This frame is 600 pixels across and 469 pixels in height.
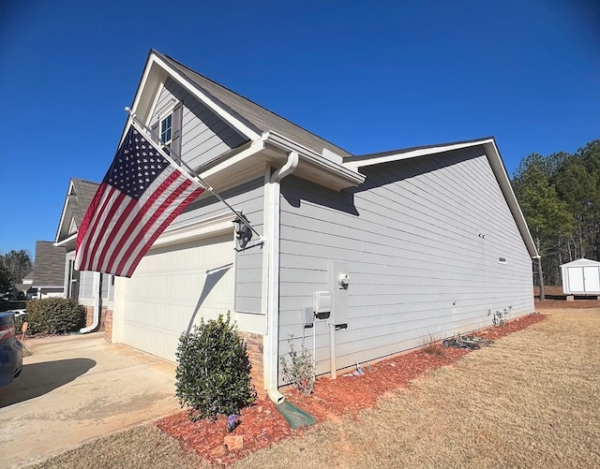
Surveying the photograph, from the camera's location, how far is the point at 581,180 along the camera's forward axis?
3378cm

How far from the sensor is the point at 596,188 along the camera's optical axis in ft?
111

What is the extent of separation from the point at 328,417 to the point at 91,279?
37.8 feet

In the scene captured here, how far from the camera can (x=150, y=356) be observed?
7895 millimetres

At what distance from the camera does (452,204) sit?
10.3 meters

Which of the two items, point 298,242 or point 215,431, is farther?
point 298,242

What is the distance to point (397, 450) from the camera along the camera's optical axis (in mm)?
3396

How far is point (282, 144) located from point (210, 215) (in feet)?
7.69

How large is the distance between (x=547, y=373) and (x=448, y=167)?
234 inches

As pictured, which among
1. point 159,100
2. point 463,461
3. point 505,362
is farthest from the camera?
point 159,100

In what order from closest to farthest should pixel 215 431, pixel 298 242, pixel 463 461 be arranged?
pixel 463 461 → pixel 215 431 → pixel 298 242

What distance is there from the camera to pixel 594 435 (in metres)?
3.69

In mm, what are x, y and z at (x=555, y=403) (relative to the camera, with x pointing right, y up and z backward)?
(3456, -2283, -4707)

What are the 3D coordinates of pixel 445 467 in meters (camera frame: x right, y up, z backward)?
(1.29, -2.07, -3.09)

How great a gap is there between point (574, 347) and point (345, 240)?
683 cm

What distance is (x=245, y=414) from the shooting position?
4.27 m

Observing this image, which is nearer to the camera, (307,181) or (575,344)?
(307,181)

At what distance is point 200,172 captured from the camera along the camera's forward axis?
20.0 feet

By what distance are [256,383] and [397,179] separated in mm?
5250

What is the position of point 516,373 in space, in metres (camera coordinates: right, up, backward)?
(3.82, -2.47, -6.15)

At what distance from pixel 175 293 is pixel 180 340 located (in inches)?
112

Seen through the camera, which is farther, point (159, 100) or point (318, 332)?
point (159, 100)

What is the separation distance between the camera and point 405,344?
300 inches
